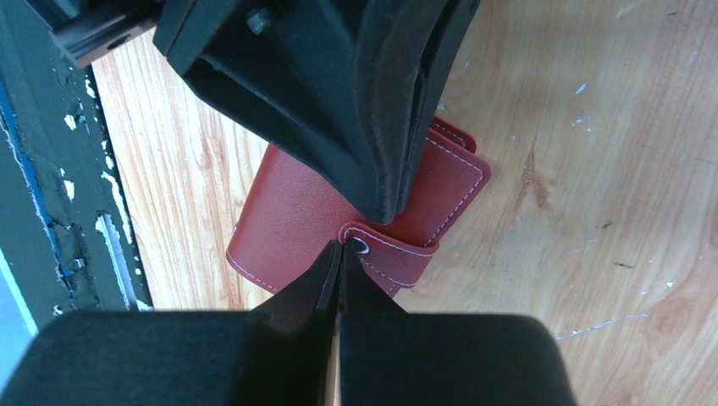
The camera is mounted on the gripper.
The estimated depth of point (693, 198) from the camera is 123 millimetres.
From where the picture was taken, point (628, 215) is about 131 millimetres away.
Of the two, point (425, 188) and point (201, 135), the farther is point (201, 135).
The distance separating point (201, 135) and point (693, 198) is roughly 196 millimetres.
